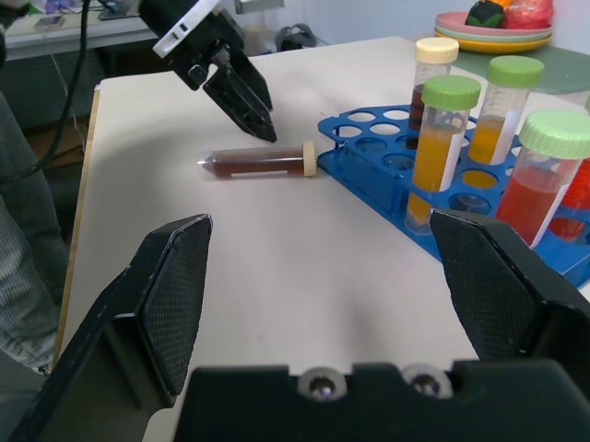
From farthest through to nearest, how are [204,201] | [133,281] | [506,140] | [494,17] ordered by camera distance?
[494,17] → [204,201] → [506,140] → [133,281]

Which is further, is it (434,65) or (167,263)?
(434,65)

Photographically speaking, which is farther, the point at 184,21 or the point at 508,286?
the point at 184,21

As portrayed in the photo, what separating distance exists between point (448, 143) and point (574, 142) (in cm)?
7.9

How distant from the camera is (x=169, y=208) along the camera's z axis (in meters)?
0.330

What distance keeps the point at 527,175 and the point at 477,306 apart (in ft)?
0.461

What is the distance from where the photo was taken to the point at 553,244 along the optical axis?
8.56 inches

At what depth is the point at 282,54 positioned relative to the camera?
26.76 inches

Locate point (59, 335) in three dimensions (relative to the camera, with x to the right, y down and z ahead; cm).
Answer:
(-15.4, 7.7, 24.1)

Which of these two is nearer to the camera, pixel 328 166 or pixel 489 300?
pixel 489 300

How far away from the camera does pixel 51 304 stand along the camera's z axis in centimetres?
75.6

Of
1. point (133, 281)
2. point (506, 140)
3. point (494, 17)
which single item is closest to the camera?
point (133, 281)

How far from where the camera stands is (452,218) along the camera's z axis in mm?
92

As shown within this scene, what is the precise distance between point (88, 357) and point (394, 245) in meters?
0.253

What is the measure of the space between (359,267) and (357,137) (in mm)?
121

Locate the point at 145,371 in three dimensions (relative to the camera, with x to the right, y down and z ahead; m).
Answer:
(-0.027, 0.028, 0.066)

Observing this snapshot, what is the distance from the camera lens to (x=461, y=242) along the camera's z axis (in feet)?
0.283

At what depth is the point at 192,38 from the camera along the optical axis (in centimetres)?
30.2

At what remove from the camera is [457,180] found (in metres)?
0.264

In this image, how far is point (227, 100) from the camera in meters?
0.345

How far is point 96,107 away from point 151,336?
0.569 metres

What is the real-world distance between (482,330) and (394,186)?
21.3cm

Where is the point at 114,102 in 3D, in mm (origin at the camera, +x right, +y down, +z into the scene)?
(-264, -176, 543)
